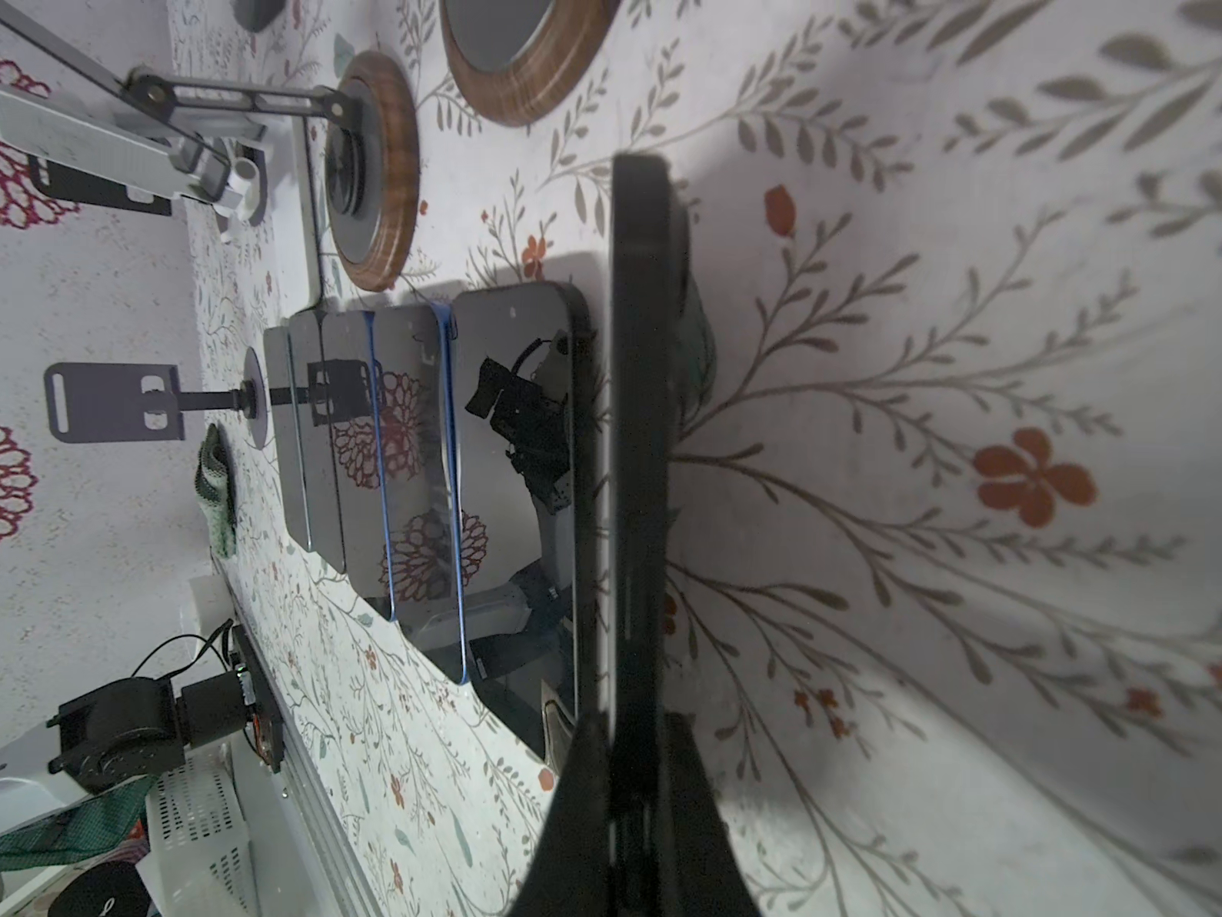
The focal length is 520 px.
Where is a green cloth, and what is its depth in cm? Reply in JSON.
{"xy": [211, 478], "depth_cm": 56.8}
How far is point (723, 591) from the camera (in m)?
0.125
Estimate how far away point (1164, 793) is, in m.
0.074
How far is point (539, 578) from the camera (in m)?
0.164
